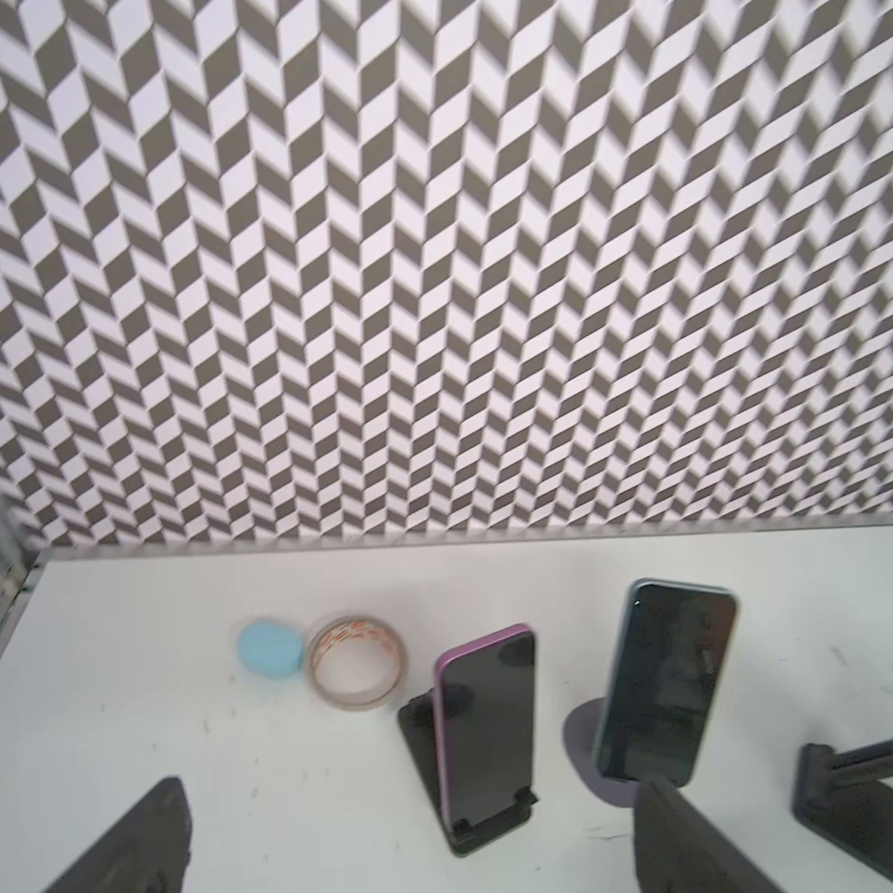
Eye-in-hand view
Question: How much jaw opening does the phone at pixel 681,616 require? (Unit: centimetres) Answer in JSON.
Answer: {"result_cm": 7.0}

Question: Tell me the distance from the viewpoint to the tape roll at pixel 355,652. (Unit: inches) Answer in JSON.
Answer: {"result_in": 19.4}

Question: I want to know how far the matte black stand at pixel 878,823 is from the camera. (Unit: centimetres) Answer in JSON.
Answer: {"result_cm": 40.4}

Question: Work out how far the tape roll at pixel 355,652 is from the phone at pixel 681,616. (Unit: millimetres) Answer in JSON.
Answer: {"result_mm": 276}

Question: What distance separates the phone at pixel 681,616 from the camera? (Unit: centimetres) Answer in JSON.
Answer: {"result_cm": 35.0}

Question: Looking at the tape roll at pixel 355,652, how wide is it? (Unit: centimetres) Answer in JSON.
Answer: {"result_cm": 9.2}

